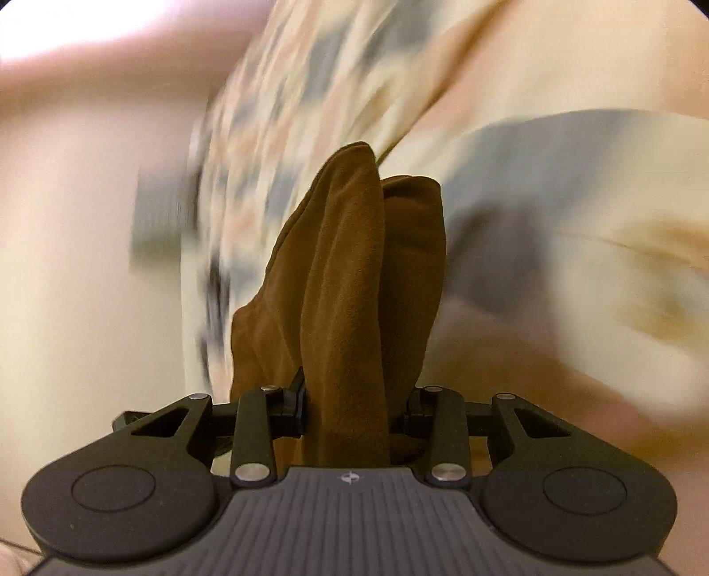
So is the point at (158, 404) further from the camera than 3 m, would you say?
No.
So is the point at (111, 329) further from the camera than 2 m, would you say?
No.
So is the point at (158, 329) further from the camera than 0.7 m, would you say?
Yes.
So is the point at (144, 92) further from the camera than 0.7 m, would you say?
Yes.
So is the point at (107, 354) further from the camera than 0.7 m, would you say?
Yes.
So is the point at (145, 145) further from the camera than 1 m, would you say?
Yes.
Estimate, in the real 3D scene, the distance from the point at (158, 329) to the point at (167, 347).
I get 0.09 m.
